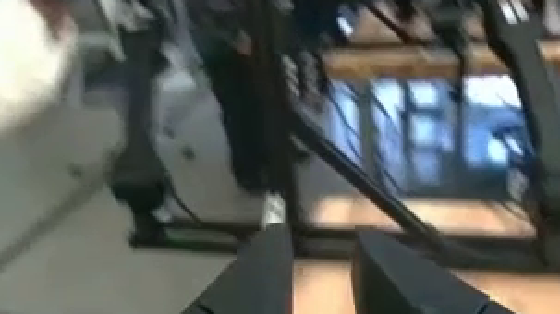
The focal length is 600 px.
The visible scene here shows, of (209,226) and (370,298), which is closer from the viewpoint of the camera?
(370,298)

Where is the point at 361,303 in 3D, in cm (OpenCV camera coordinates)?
(1.4, 2.5, 10.3)

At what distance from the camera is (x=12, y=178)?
144.62 inches

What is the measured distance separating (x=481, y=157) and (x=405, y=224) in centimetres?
207.8

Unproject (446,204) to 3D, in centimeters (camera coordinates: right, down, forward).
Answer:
(27.2, 7.7, 98.9)

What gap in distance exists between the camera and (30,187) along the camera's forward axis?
3.519 meters

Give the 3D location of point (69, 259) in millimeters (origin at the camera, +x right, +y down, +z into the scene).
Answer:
(-953, 463, 2725)

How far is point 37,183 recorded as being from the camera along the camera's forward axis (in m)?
3.535

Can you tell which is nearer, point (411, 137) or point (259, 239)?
point (259, 239)

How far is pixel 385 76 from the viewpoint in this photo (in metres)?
1.829

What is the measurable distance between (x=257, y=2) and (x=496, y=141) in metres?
2.295

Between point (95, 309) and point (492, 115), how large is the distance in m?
1.981

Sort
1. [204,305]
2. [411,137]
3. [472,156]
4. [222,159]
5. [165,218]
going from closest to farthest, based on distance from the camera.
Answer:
[204,305] → [165,218] → [472,156] → [411,137] → [222,159]

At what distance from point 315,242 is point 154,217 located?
0.883 feet

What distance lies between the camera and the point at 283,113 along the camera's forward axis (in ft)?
2.709

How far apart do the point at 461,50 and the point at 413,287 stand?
1.775 m

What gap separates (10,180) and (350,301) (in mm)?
3329

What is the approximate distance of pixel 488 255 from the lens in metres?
0.833

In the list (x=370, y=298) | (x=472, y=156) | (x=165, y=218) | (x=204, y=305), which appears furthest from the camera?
(x=472, y=156)

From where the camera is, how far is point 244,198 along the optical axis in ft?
9.841

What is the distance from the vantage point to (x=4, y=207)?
3.300 metres

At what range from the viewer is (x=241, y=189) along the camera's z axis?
3.087 meters
